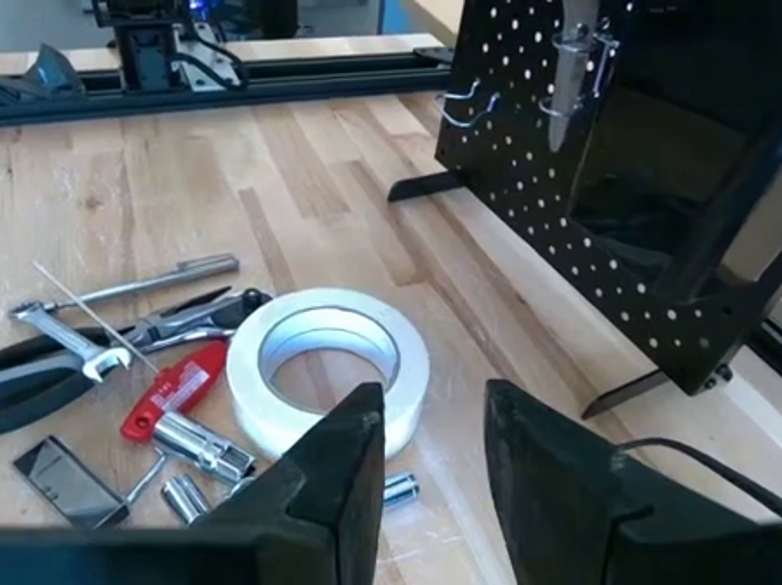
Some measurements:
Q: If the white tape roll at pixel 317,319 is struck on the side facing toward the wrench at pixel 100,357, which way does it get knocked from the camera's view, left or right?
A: right
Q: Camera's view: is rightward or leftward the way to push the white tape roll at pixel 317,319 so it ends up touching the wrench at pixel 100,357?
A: leftward
